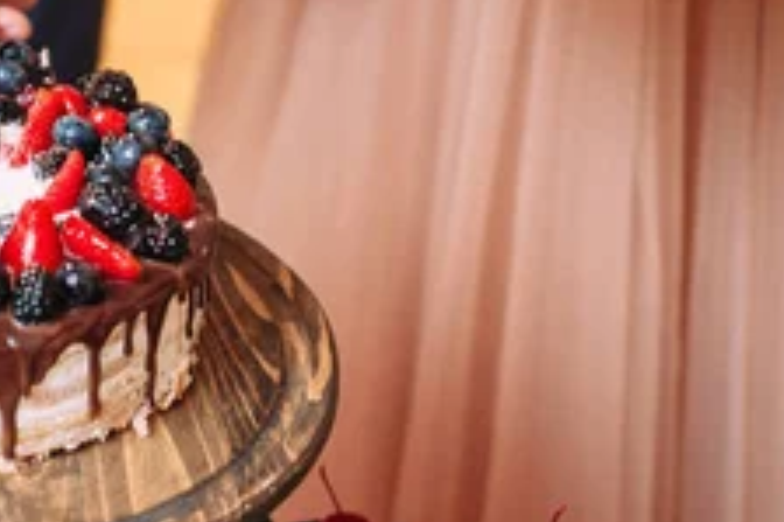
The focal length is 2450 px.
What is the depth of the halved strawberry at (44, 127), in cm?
129.2
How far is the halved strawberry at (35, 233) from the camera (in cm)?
117.0
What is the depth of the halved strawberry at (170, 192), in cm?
123.8
